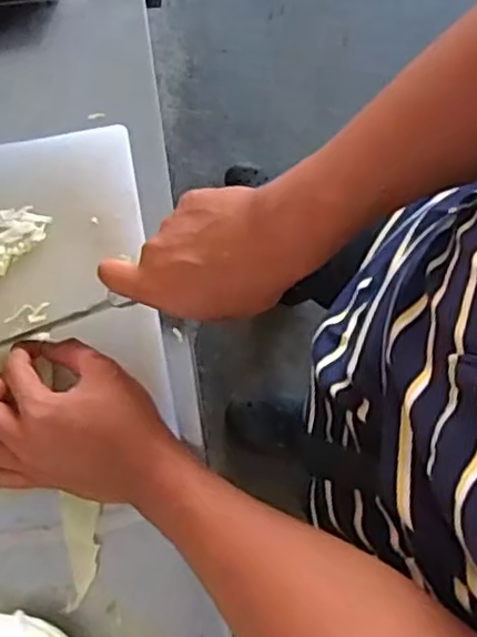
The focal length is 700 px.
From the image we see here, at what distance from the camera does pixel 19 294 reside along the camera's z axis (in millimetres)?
537

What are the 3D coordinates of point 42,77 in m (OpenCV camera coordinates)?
(-0.170, -0.210, 0.573)

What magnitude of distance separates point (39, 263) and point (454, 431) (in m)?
0.337

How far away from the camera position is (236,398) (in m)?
1.278

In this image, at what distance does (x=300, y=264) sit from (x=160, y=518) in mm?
186

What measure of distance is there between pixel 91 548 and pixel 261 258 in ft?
0.829

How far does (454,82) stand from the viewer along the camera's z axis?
0.356 meters

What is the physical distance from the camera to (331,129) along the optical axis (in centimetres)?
141.3

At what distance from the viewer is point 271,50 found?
141.6cm

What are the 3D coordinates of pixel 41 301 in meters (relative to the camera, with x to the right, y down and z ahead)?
(-0.154, -0.014, 0.538)

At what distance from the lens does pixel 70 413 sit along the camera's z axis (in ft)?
1.527

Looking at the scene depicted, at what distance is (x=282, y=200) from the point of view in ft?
1.339

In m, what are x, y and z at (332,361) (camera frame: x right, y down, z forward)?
(0.065, 0.027, 0.527)

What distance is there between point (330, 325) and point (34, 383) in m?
0.228

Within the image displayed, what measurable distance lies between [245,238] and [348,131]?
0.087 m

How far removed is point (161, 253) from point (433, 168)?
6.97 inches

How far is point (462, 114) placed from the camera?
36.4 cm

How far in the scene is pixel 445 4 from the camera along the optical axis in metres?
1.460
